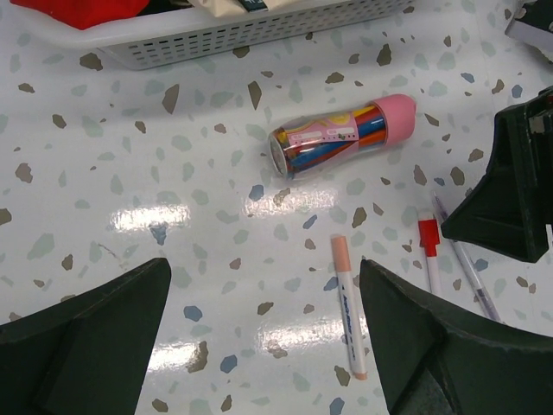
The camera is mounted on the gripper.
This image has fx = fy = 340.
The straight-line distance between the surface at [49, 151] and the surface at [161, 224] is 4 inches.
The distance from the surface at [118, 369] to the surface at [540, 171] is 9 inches.
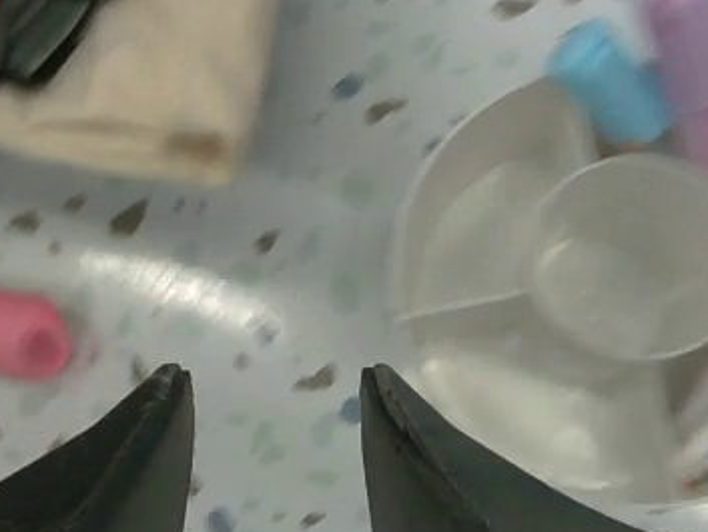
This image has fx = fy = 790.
The straight-line distance between the surface at [93, 316] and the surface at [562, 324] is 9 inches.
The distance from the surface at [285, 446] to the surface at [560, 161] is 7 inches.
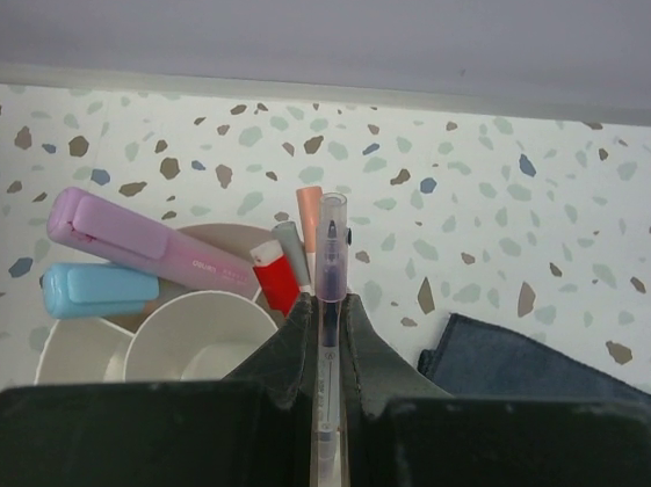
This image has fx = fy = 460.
The straight-line distance between the surface at [352, 179] and the surface at [192, 303] is 8 inches.
The distance from the surface at [366, 380] to the surface at [261, 62] is 14 inches.
